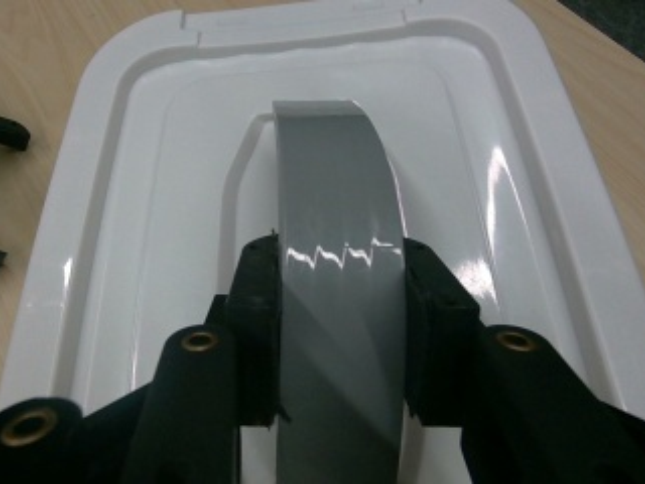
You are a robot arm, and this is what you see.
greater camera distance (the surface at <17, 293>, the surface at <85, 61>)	The surface at <85, 61>
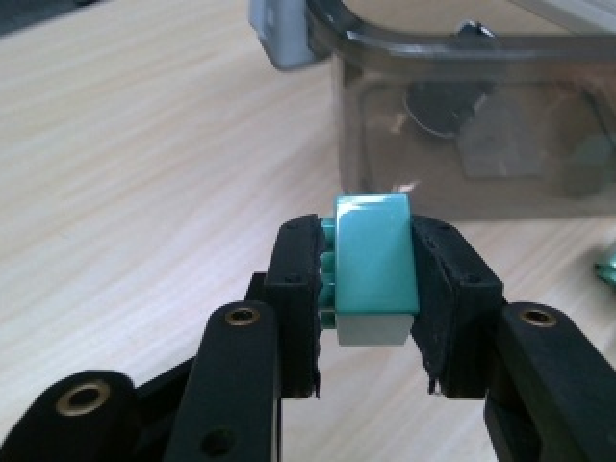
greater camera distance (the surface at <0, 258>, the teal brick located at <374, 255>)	The surface at <0, 258>
